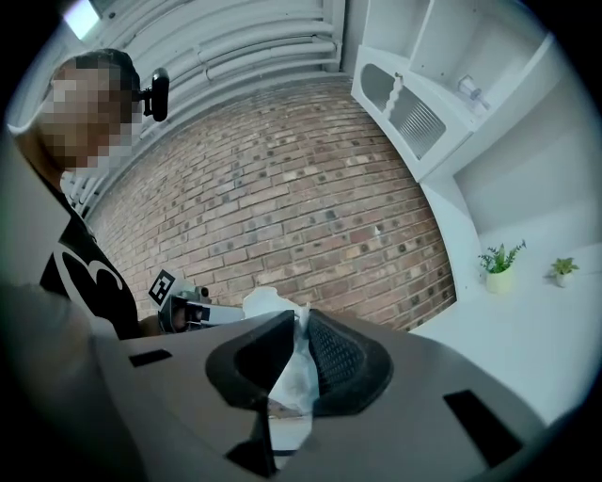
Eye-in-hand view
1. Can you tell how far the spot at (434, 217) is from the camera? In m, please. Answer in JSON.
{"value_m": 0.555}
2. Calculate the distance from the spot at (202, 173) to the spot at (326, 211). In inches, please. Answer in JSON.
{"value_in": 28.1}
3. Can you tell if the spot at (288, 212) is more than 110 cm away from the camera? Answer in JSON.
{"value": false}
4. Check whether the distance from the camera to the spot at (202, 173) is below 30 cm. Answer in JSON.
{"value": false}
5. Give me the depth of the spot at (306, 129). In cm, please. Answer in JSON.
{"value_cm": 67.8}
